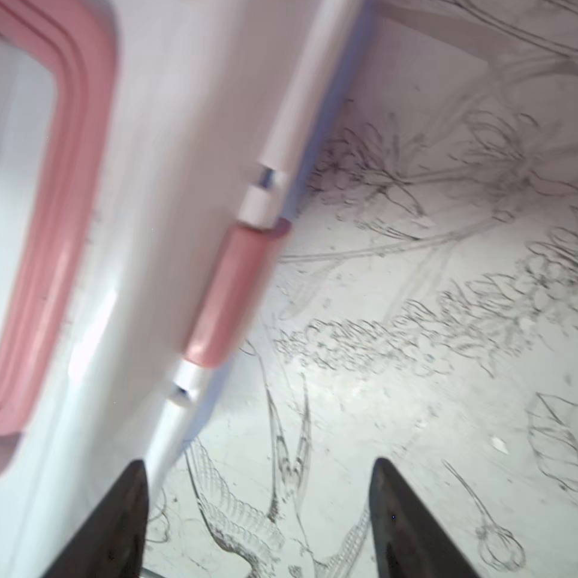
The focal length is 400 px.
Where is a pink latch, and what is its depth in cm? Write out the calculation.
Pixel: (232, 295)
Opposite edges: (199, 367), (261, 229)
Size in the image = √((261 - 199)² + (367 - 229)²) = 151 px
Real size ≈ 5.0 cm
Depth = focal length · real size / size in the image = 400 · 5.0 / 151 = 13.2 cm
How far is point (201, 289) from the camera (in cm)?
12.7
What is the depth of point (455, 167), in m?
0.180
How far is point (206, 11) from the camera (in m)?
0.081
